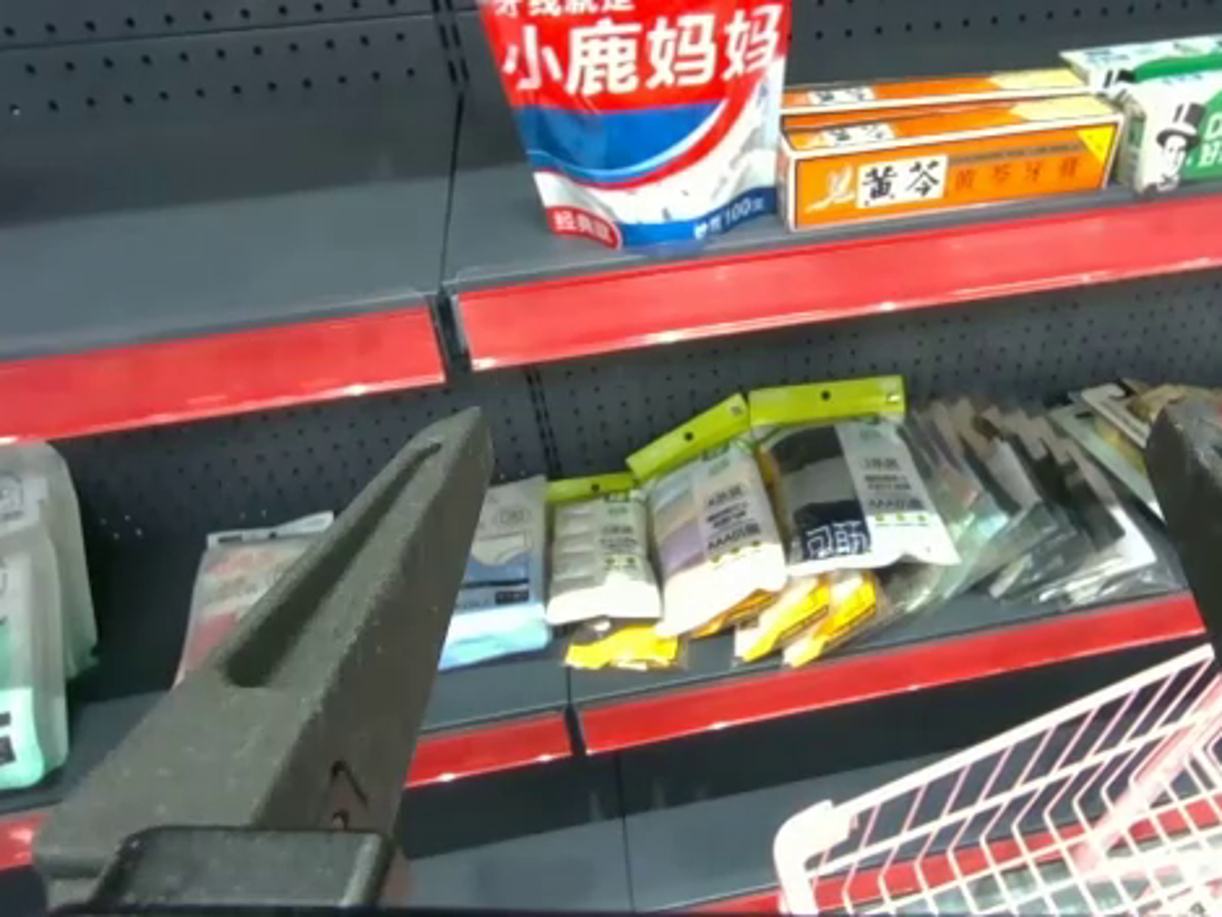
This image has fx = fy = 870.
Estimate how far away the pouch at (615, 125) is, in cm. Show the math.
Actual size ~ 12.8 cm
Endpoints: (519, 125), (780, 125)
Apparent size = 780 - 519 = 261 px
Distance from the camera = focal length * actual size / apparent size = 870 * 12.8 / 261 = 42.7 cm
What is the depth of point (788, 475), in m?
0.791
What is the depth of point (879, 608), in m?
0.739
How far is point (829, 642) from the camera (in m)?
0.741
